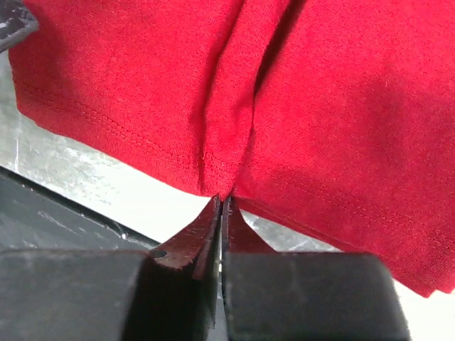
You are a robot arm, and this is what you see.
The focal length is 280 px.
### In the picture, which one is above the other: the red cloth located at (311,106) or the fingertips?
the red cloth located at (311,106)

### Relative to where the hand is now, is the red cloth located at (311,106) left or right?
right

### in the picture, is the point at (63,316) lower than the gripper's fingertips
yes

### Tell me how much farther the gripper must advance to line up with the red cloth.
2.0 cm

